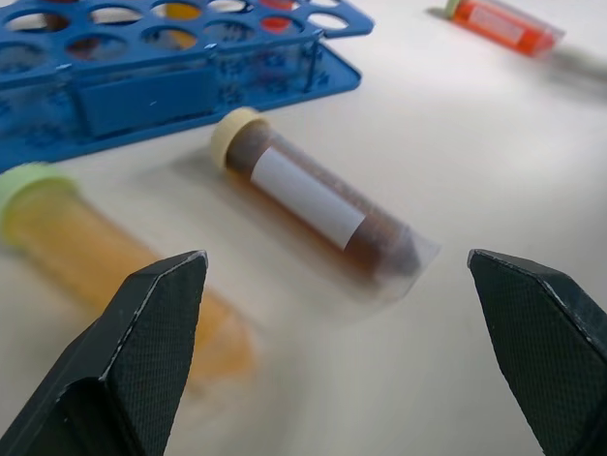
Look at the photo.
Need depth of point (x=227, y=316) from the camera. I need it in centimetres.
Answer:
13.9 centimetres or so.
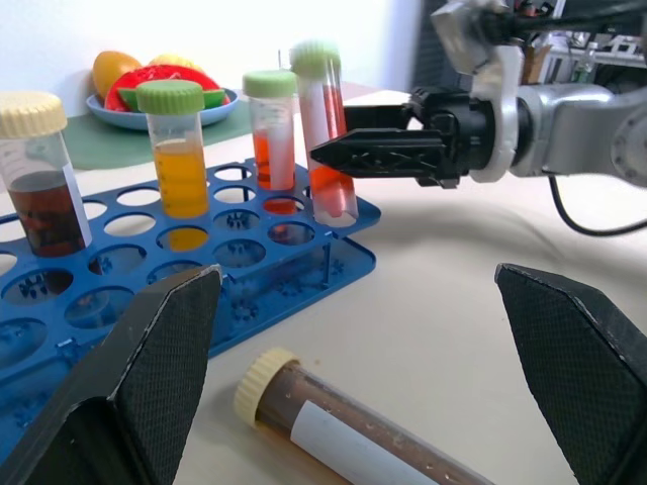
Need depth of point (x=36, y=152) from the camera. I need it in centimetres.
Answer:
17.1 centimetres or so.
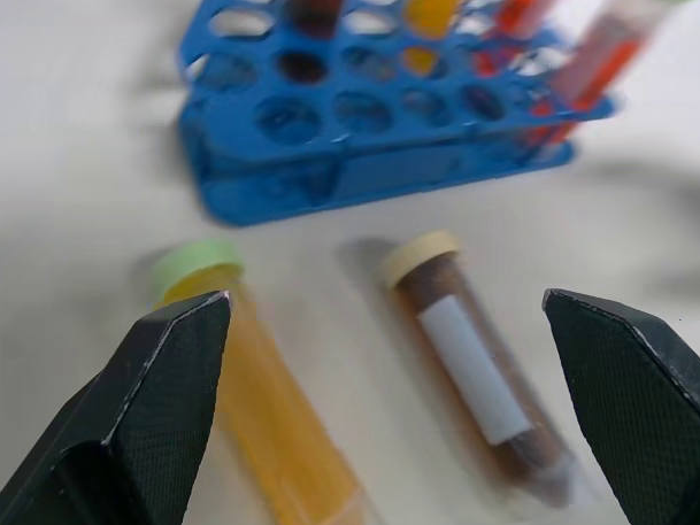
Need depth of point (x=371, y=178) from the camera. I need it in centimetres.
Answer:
21.8 centimetres or so.
